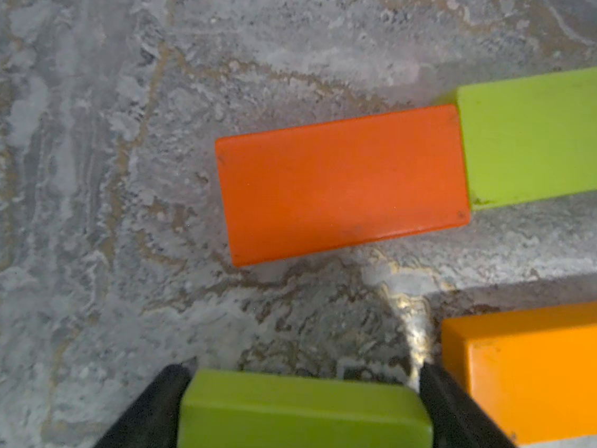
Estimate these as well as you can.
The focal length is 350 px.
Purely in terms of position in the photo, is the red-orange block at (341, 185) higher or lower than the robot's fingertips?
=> higher
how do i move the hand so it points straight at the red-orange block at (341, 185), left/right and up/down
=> right: 0.9 cm / up: 5.0 cm
